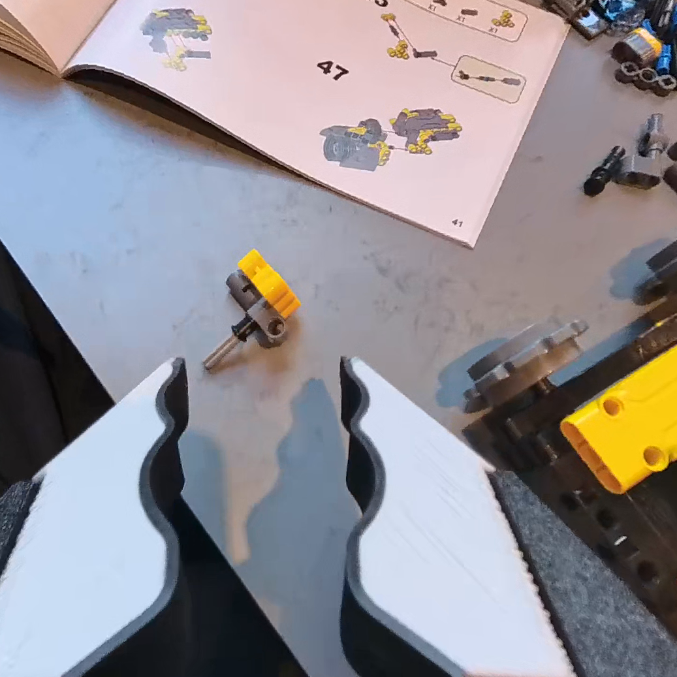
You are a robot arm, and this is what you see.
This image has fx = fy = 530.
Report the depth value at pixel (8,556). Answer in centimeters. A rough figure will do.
7 cm
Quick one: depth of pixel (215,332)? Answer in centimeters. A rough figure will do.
19 cm
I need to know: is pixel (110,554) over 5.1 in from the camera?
no
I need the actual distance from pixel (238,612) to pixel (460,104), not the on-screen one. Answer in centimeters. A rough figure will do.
22 cm
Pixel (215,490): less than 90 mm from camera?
no
